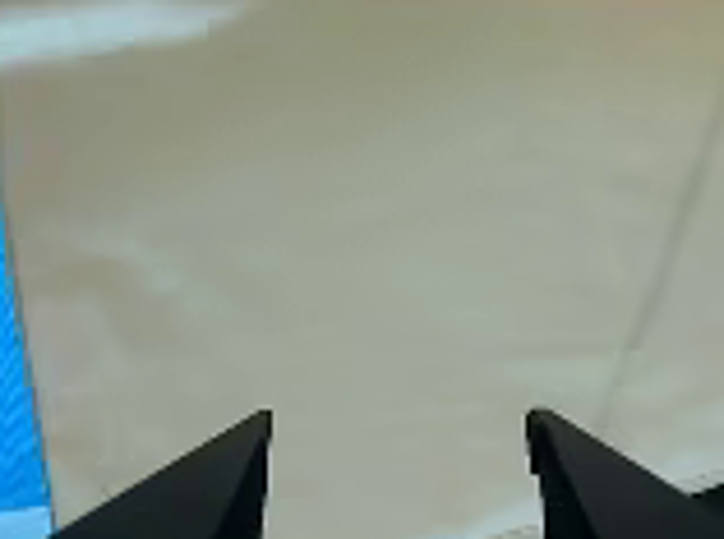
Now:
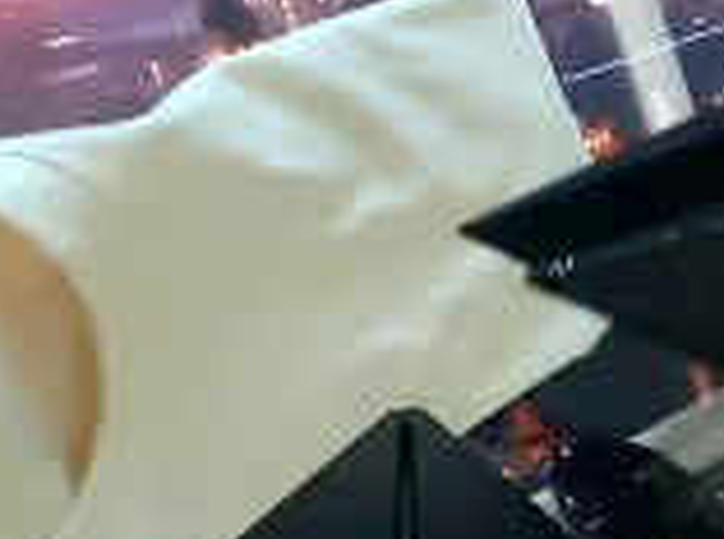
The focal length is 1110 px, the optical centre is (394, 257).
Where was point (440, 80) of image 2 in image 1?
out of view
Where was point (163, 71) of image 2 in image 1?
out of view
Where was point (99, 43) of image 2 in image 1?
out of view
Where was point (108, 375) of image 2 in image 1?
out of view
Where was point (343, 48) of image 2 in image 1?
out of view
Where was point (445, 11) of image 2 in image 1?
out of view
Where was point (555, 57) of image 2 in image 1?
out of view
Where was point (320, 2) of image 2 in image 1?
out of view
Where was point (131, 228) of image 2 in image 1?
out of view
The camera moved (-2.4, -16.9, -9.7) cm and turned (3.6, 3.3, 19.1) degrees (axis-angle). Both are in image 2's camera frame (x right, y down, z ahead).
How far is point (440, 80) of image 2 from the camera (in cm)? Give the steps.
Same point in image 1: out of view, so can't triangulate
Depth ≈ 46.5 cm
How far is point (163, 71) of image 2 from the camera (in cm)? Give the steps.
Same point in image 1: out of view, so can't triangulate
Depth ≈ 42.6 cm
